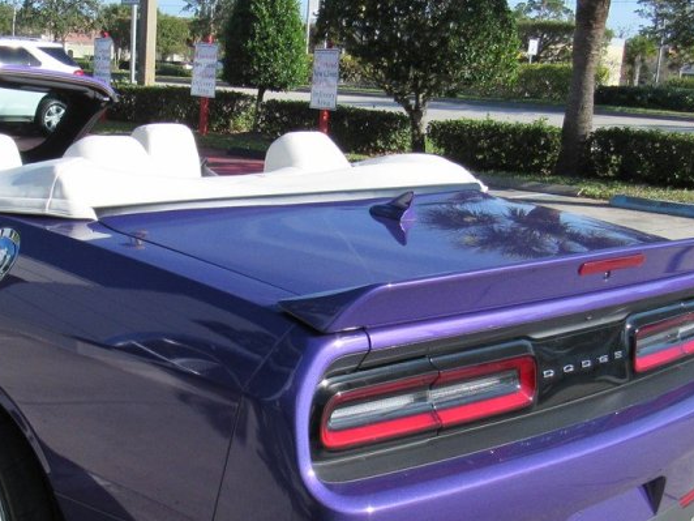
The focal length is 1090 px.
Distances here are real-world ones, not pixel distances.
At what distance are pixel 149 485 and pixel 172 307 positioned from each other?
35 cm

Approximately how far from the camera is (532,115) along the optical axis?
3762 centimetres

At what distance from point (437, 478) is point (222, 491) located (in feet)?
1.35

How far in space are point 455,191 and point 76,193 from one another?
1.38m

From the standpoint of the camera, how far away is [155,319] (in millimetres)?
2122

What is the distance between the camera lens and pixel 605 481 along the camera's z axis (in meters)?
2.41

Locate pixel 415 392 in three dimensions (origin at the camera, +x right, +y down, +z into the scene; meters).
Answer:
(0.13, 0.26, 2.15)

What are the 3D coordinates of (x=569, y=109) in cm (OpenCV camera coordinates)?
(321, -220, 1674)

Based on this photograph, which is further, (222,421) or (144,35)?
(144,35)

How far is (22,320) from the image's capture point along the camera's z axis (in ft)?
7.60

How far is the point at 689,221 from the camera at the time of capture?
42.8ft

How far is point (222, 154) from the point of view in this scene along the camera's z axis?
17438 mm

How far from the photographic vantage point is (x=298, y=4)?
67.1 feet

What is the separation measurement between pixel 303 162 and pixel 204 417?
67.8 inches

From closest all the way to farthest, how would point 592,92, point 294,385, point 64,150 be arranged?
point 294,385 → point 64,150 → point 592,92

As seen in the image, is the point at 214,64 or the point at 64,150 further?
the point at 214,64

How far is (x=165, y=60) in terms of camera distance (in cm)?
7386

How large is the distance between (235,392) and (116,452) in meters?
0.34

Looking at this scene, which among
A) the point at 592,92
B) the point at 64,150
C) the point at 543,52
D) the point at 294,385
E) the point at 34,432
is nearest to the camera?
the point at 294,385

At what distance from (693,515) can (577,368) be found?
2.35 feet

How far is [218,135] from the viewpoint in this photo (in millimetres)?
20257

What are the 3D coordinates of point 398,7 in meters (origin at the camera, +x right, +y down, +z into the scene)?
(0.69, -3.59, 16.02)
